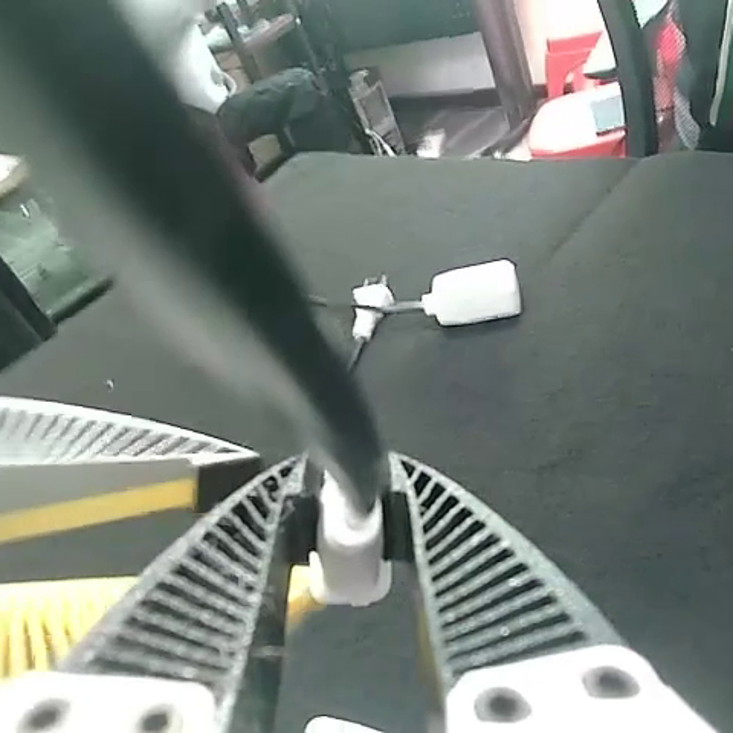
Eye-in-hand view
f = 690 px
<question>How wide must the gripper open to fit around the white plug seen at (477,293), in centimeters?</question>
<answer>around 3.3 cm</answer>
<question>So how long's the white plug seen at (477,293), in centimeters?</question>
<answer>around 5.9 cm</answer>
